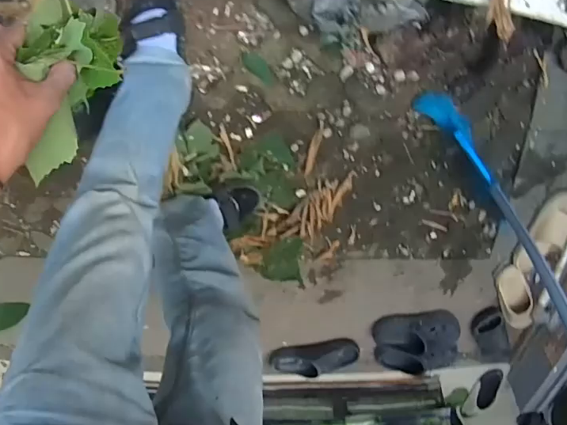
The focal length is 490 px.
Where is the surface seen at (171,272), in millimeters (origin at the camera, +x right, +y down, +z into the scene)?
(-206, 111, 881)

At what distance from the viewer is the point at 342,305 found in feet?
4.58

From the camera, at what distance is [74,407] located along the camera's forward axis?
1.398 feet

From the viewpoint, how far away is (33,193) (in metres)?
1.10

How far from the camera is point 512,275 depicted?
1.39m

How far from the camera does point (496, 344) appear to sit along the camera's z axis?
1491mm

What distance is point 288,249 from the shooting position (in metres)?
1.26

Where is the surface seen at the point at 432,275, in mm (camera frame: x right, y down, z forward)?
(446, 173, 1377)

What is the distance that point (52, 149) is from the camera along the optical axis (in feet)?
1.20

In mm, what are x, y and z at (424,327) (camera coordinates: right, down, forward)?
(436, 329, 1393)

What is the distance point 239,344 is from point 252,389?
7.4cm

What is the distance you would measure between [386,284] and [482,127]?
1.685ft

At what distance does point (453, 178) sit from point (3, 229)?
1.21m

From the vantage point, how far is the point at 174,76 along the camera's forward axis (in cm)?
85.3

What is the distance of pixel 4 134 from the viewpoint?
0.945 feet
